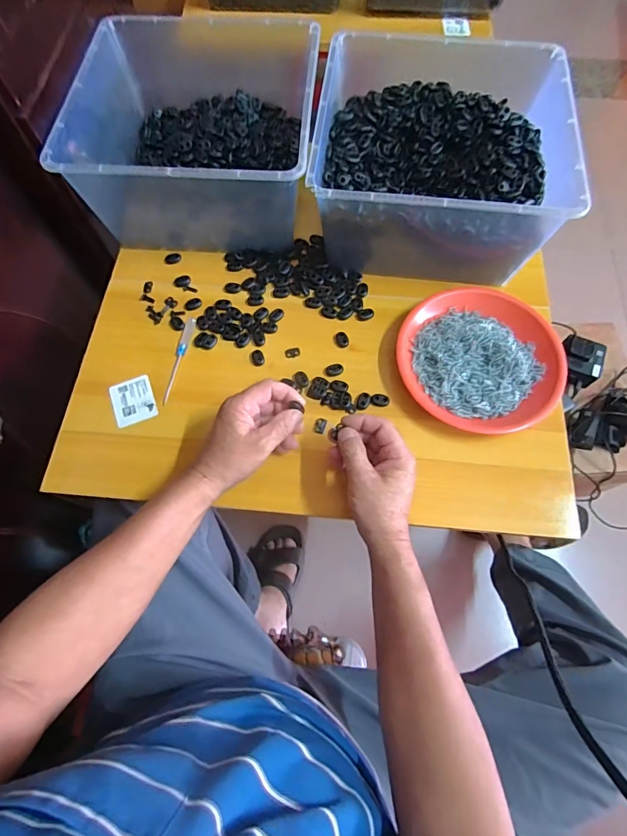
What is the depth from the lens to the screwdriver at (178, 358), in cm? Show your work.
Edges: (194, 318), (162, 405)
Physical span across the view ≈ 11.7 cm
Span in pixels = √((194 − 162)² + (405 − 318)²) = 93 px
Focal length ≈ 420 px
Distance from the camera = focal length × physical span ÷ span in pixels = 420 × 11.7 ÷ 93 = 52.8 cm
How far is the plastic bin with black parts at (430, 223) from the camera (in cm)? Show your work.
Edges: (305, 176), (588, 178)
Physical span across the view ≈ 37.5 cm
Span in pixels = √((588 − 305)² + (178 − 176)²) = 283 px
Distance from the camera = focal length × physical span ÷ span in pixels = 420 × 37.5 ÷ 283 = 55.7 cm
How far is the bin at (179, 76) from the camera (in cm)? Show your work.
Edges: (42, 147), (308, 145)
Physical span across the view ≈ 36.7 cm
Span in pixels = √((308 − 42)² + (147 − 145)²) = 266 px
Distance from the camera = focal length × physical span ÷ span in pixels = 420 × 36.7 ÷ 266 = 57.9 cm
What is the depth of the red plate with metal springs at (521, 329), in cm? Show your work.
Edges: (395, 360), (566, 360)
Physical span across the view ≈ 20.6 cm
Span in pixels = 566 − 395 = 171 px
Distance from the camera = focal length × physical span ÷ span in pixels = 420 × 20.6 ÷ 171 = 50.6 cm
